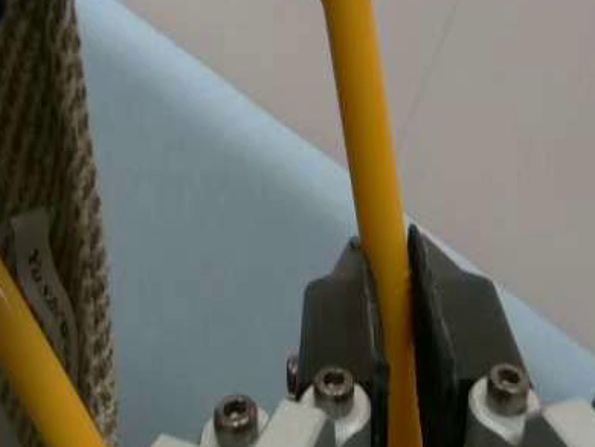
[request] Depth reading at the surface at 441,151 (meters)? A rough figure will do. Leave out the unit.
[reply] 0.62
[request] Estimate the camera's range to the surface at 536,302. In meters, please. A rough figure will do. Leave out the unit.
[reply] 0.59
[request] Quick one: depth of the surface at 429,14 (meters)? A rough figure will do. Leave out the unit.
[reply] 0.61
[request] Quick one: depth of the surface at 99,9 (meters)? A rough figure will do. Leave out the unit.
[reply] 0.65
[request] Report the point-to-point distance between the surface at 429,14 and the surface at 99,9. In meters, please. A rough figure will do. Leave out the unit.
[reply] 0.41
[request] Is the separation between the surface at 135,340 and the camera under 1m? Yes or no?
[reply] yes
